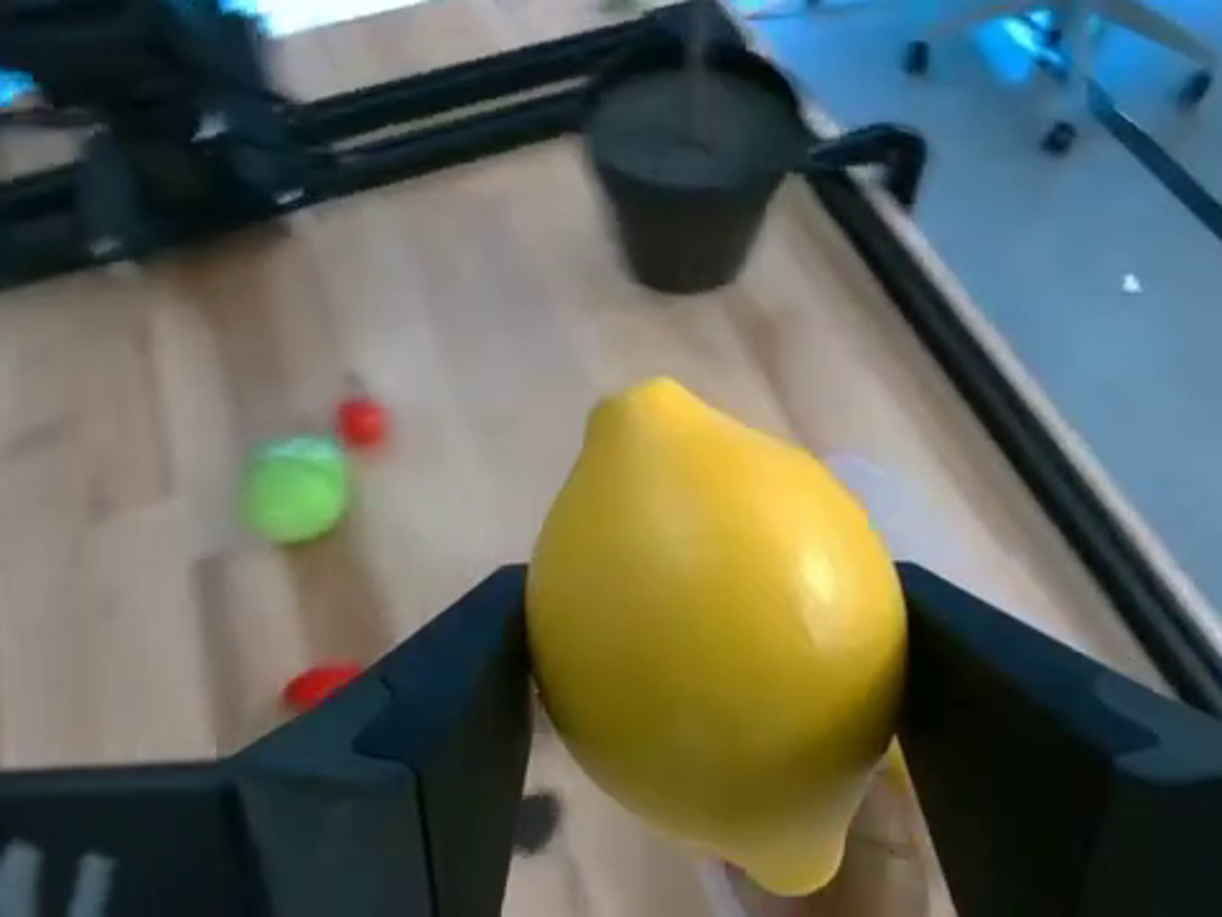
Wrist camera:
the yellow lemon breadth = 1.7 inches
